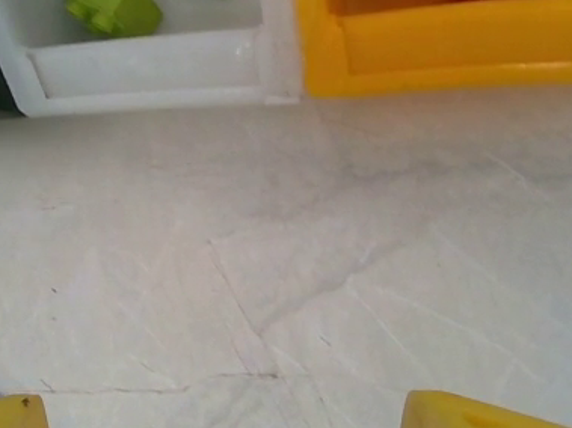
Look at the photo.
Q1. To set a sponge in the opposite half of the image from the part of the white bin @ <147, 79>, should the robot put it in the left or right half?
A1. right

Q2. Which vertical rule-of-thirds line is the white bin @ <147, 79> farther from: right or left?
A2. right

